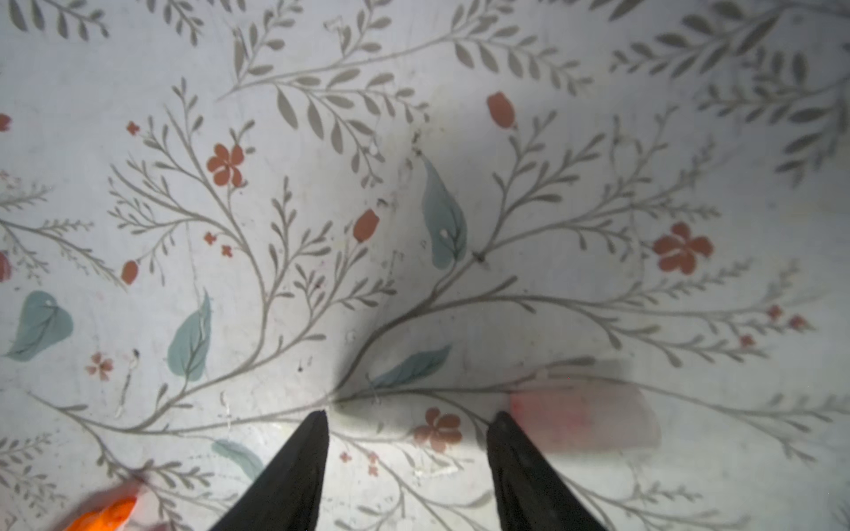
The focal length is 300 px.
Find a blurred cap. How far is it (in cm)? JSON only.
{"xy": [585, 414], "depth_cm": 9.5}
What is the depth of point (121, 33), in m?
0.091
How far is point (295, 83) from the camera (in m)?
0.089
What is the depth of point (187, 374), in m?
0.107
